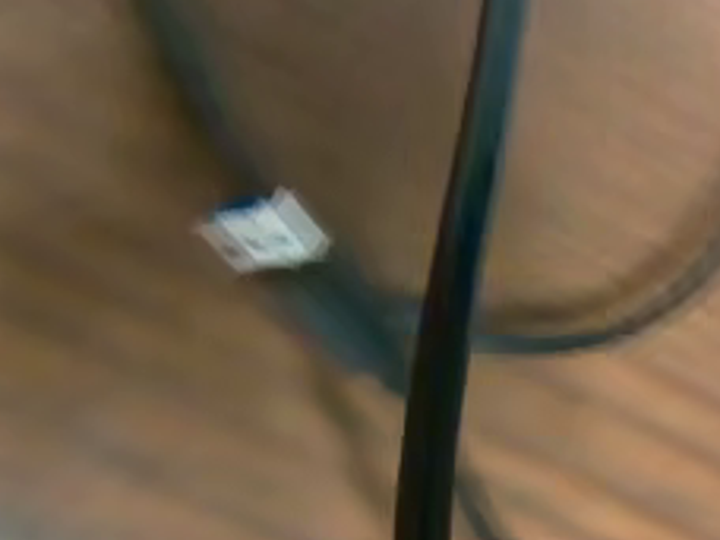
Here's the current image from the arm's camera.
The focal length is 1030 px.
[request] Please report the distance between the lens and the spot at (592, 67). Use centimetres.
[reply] Somewhere near 22.8 cm.
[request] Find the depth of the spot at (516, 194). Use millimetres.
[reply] Looks like 217 mm.
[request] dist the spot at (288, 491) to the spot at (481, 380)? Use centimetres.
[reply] approx 4.6 cm
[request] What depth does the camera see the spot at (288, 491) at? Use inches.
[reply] That's 7.5 in.
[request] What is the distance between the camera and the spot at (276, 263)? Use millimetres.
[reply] Roughly 194 mm.
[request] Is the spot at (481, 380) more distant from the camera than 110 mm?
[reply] Yes
